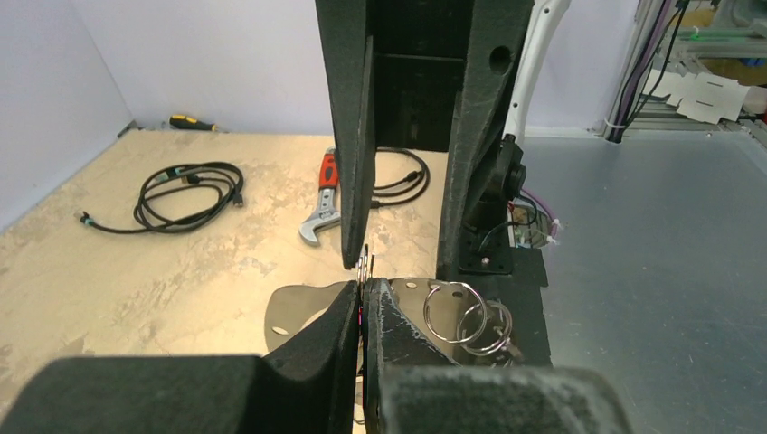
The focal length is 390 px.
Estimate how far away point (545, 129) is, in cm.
75.7
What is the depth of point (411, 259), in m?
0.537
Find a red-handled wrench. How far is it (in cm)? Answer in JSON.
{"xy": [321, 203], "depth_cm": 61.6}
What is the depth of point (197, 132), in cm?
82.8
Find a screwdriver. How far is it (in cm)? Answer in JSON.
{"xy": [193, 122], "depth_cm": 86.2}
